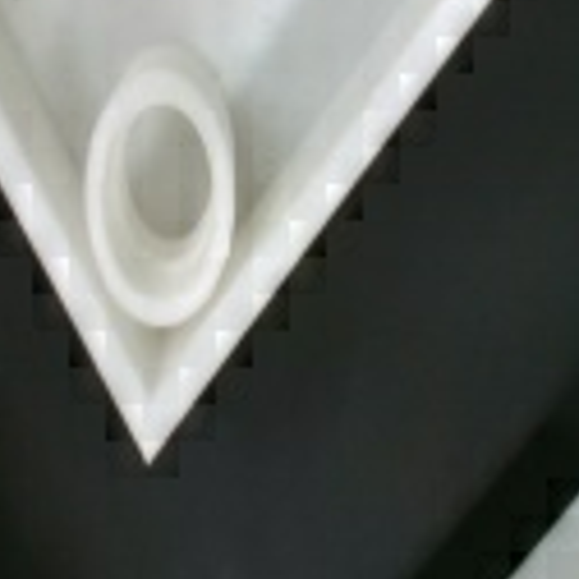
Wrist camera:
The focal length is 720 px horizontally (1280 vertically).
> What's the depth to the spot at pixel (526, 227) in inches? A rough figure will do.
8
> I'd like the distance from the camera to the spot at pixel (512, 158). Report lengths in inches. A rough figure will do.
8
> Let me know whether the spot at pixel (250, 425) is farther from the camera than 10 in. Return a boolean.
false
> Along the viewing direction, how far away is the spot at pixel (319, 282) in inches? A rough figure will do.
8
